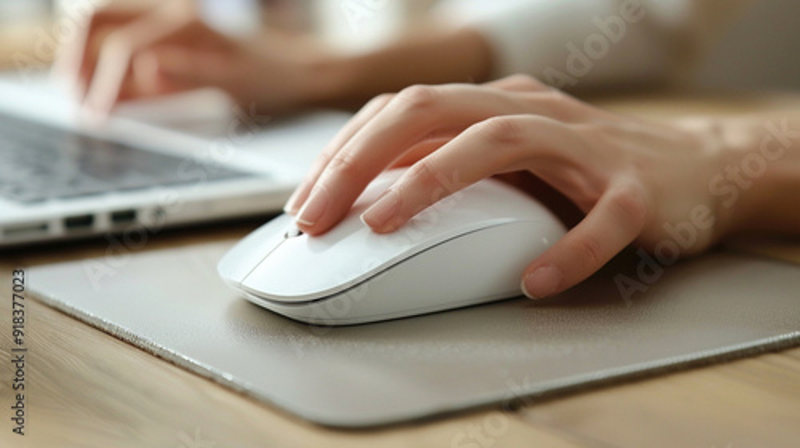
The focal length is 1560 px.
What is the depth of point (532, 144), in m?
0.477
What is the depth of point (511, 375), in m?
0.411
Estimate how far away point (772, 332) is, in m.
0.444
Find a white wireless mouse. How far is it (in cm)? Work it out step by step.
Position in the image: (394, 263)
Edge pixels: (228, 282), (564, 231)
Span in pixels = sqrt((564 - 228)^2 + (282 - 231)^2) = 340 px
Actual span ≈ 10.0 cm
Depth = focal length * actual span / span in pixels = 1560 * 10.0 / 340 = 45.9 cm
